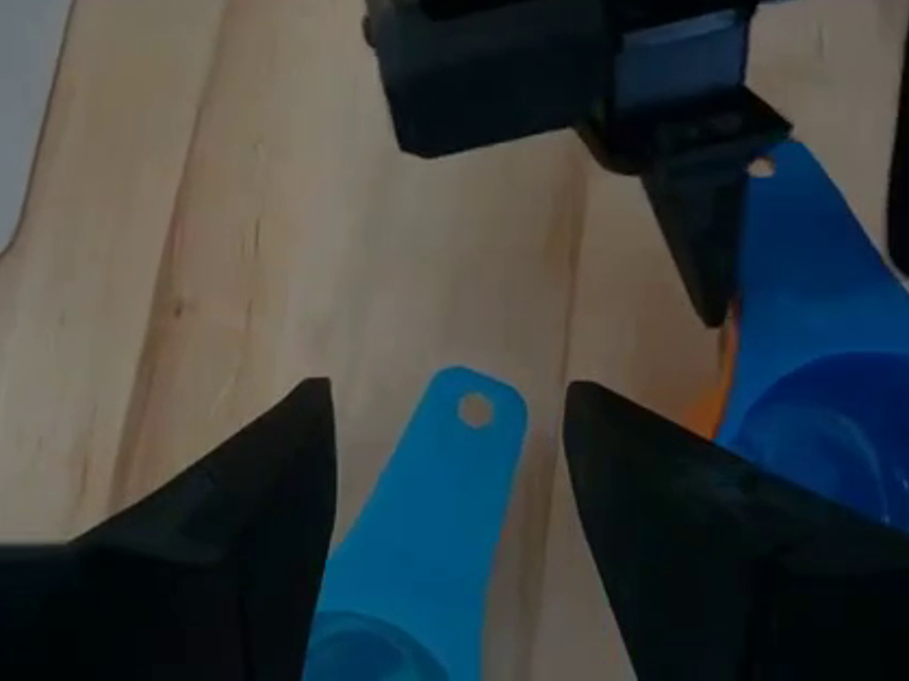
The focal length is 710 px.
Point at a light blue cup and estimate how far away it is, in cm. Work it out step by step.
Location: (402, 601)
Opposite edges: (358, 519), (494, 544)
Size in the image = sqrt((494 - 358)^2 + (544 - 519)^2) = 138 px
Actual size: about 3.5 cm
Distance = focal length * actual size / size in the image = 710 * 3.5 / 138 = 18.0 cm
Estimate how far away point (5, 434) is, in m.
0.225
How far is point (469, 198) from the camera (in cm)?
23.6
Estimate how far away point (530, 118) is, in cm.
10.7
